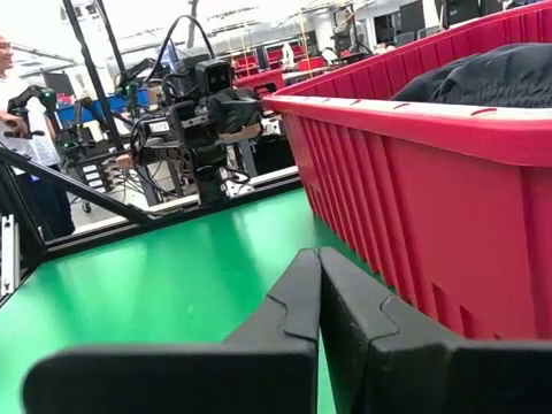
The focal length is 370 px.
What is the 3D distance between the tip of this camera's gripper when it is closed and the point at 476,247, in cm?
15.8

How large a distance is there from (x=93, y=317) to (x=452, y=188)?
460 millimetres

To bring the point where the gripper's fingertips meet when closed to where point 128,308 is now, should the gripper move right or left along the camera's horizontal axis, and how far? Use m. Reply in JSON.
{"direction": "left", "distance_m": 0.205}

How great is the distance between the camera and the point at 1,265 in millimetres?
738

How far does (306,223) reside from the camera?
622 mm

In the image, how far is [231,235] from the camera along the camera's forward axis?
2.132 feet

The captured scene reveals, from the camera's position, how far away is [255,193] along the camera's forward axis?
80.4cm

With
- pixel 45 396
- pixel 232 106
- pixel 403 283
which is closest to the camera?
pixel 45 396

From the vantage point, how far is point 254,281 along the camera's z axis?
482 mm

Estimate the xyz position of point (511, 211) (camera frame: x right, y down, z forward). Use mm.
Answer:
(117, 2, 184)

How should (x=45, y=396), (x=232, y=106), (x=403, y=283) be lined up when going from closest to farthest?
(x=45, y=396)
(x=403, y=283)
(x=232, y=106)

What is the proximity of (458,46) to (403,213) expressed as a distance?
52.1cm

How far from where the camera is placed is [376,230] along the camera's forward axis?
369 mm

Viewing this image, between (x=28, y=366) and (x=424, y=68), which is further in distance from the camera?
(x=424, y=68)

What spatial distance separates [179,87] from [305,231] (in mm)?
337

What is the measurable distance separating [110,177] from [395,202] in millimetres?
2446

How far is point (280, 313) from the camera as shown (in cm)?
6.7

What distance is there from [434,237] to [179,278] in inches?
14.81

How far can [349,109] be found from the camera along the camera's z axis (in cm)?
29.8

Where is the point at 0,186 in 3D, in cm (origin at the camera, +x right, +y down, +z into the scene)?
(-52.3, -3.8, 70.1)

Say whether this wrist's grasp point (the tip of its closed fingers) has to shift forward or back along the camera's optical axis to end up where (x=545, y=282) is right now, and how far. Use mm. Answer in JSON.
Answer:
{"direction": "forward", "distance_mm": 71}

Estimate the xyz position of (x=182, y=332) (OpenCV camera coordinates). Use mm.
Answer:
(-103, 139, 409)

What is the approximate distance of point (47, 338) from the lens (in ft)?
1.514

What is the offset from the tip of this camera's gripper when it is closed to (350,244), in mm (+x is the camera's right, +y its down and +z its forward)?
(86, 30, 377)

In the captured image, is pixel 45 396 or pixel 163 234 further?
pixel 163 234

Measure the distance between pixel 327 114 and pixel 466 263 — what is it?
7.21 inches
